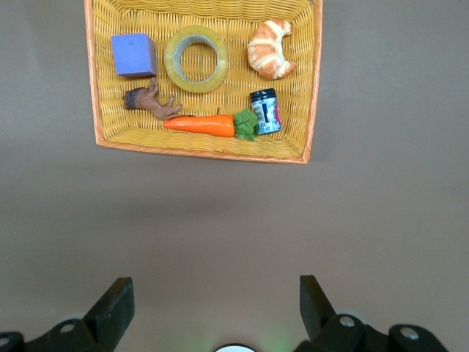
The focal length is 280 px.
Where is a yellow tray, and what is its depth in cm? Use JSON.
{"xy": [130, 130], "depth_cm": 55.7}
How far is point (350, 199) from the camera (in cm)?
58.7
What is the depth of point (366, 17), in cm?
51.6
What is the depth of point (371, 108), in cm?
54.8
